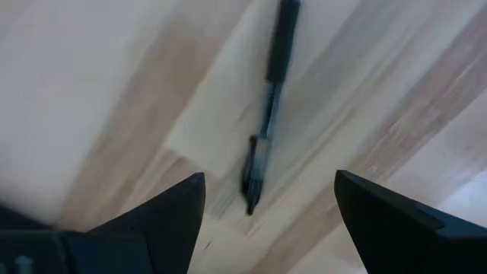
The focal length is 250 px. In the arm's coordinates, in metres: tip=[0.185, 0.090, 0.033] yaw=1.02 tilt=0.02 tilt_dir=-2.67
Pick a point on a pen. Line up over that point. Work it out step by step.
Pen: at (265, 114)
Spot straight below the gripper: (264, 145)
Error right in the picture ≈ 0.000 m
Error up in the picture ≈ 0.020 m
Picture right, in the arm's axes = (cos(yaw), sin(yaw)) = (cos(1.02), sin(1.02)) = (0.523, 0.852)
Picture up, in the arm's axes = (-sin(yaw), cos(yaw)) = (-0.852, 0.523)
Move = error right * picture right + error up * picture up = 0.000 * (0.523, 0.852) + 0.020 * (-0.852, 0.523) = (-0.017, 0.010) m
Target = tip + move = (0.185, 0.090) + (-0.017, 0.010) = (0.168, 0.100) m
Distance to move = sqrt((-0.017)^2 + 0.010^2) = 0.01972 m
Already lined up (within 0.02 m)? 0.01972 < 0.02, so yes
